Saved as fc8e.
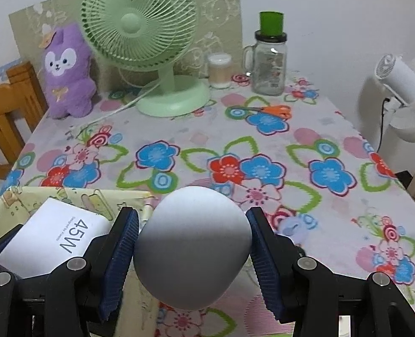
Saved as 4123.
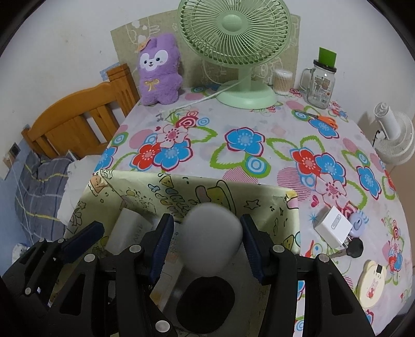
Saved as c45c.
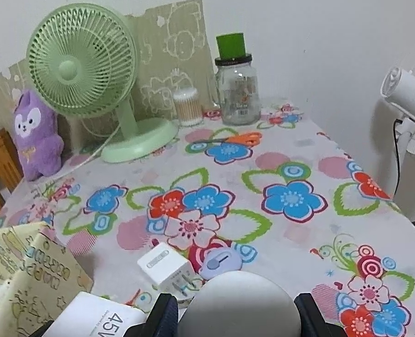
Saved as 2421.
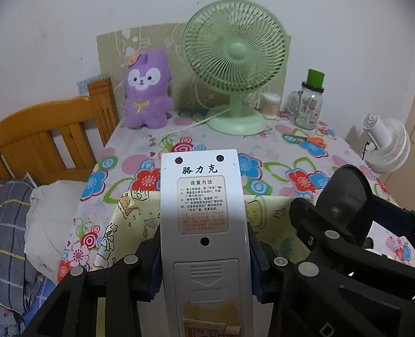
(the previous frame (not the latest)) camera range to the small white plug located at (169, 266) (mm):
255
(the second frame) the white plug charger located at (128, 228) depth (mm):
154
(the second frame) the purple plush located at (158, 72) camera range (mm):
342
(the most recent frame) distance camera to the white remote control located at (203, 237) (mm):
84
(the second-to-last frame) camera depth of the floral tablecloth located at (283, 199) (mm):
341
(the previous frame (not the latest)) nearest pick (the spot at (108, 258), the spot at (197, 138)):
spot at (108, 258)
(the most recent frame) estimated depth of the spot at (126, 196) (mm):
172
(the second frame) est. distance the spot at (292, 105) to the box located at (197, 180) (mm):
395
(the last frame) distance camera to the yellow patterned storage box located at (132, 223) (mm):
174
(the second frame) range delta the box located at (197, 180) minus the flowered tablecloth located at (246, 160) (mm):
-133
